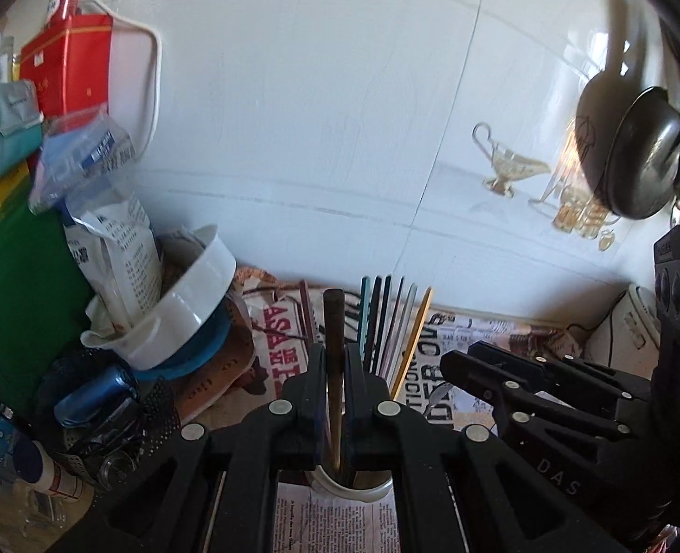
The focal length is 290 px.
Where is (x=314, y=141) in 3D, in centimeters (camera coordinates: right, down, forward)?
(-2.8, -14.9, 29.1)

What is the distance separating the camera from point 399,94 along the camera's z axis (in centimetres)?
25.2

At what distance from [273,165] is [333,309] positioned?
24.6 centimetres

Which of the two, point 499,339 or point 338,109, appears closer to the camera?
point 338,109

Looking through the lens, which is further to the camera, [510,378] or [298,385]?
[510,378]

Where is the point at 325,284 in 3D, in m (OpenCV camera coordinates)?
(-0.021, 0.012, 0.421)

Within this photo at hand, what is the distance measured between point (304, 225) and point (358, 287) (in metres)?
0.126

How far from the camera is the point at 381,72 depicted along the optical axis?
23.6 centimetres

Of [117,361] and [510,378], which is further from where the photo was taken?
[117,361]

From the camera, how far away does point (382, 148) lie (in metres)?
0.294

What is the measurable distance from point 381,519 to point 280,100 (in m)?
0.470

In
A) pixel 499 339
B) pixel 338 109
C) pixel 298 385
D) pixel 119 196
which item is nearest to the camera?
pixel 298 385

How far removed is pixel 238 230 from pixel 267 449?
0.343 metres

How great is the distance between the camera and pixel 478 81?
0.230m

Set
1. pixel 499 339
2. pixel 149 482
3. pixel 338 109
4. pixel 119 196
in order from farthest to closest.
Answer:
pixel 499 339 > pixel 338 109 > pixel 119 196 > pixel 149 482

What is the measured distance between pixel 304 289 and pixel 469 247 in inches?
9.49

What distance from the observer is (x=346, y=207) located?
34.3cm

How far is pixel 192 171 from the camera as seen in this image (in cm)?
30.7

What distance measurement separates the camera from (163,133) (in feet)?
0.883

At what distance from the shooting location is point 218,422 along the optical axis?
11.19 inches

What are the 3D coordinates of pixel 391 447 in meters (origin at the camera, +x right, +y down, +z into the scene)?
(0.014, 0.046, 0.066)

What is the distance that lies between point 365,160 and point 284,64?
143 mm

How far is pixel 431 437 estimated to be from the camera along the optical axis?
0.064 metres
